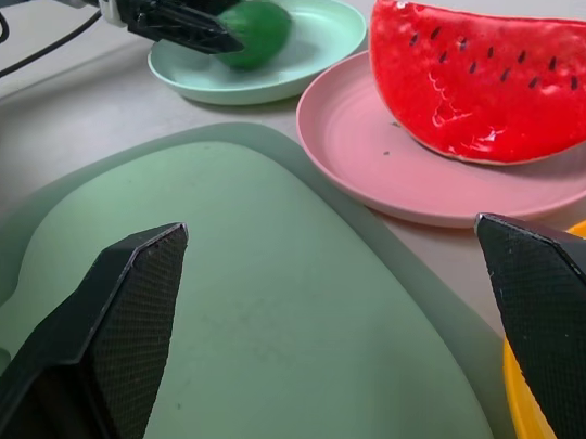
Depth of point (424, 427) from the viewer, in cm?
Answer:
Roughly 15.5 cm from the viewpoint.
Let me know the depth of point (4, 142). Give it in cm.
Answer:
It's about 33.8 cm away.
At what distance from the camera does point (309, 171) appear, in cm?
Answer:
Maybe 26.2 cm.
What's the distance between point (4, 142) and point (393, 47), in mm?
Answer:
They're about 306 mm apart.
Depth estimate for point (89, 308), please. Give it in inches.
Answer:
I'd estimate 2.5 in.
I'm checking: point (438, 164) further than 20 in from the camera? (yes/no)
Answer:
No.
